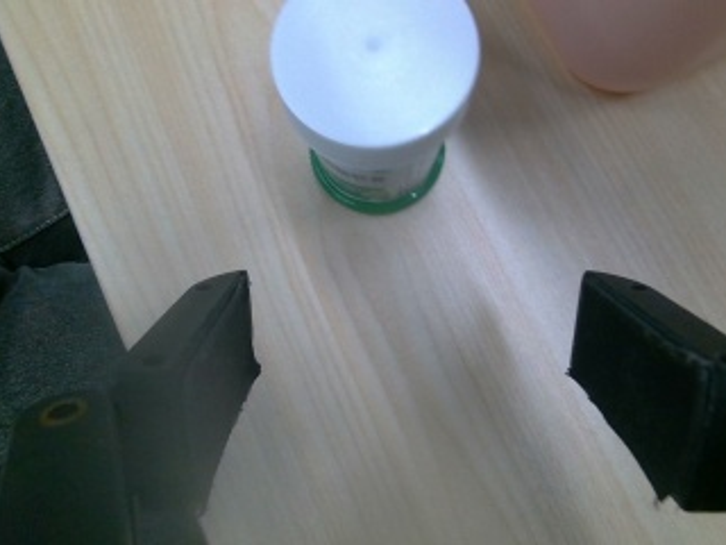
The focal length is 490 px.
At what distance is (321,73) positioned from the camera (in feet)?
0.30

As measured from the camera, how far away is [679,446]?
0.07m

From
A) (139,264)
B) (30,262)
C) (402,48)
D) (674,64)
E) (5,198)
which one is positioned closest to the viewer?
(402,48)

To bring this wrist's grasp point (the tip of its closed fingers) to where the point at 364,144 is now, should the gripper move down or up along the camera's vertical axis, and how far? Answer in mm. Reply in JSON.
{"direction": "up", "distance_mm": 30}

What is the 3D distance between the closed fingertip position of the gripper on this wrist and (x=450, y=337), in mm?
34

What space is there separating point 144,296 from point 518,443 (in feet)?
0.38

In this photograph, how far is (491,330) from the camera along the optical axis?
0.459 feet

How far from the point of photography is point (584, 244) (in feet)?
0.46

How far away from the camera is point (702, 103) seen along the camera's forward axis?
144mm

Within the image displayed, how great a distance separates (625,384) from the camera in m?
0.08

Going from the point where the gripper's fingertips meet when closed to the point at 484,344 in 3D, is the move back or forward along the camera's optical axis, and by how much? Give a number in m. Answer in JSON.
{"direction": "forward", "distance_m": 0.027}

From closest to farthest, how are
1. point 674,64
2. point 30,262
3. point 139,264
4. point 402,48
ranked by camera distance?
point 402,48 → point 674,64 → point 139,264 → point 30,262

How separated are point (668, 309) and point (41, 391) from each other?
0.23 metres

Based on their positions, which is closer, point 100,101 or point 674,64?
point 674,64

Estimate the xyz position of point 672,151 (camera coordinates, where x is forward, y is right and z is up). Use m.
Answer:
(0.143, 0.091, 0.036)

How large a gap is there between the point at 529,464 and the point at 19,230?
0.915 ft

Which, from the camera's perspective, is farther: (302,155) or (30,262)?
(30,262)

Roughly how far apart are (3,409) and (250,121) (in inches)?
6.41

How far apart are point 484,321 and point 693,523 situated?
0.07 m

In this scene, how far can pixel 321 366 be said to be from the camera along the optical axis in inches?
5.55

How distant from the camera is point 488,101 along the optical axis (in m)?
0.15

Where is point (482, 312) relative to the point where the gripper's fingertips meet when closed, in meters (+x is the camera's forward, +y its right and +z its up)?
(0.028, 0.024, -0.005)

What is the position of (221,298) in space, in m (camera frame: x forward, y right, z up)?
(0.088, -0.025, -0.005)

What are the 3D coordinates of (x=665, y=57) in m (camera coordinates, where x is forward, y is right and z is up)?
(0.121, 0.076, 0.053)

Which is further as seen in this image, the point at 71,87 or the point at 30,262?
the point at 30,262

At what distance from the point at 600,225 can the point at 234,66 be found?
0.394 ft

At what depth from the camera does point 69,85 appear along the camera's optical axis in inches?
6.09
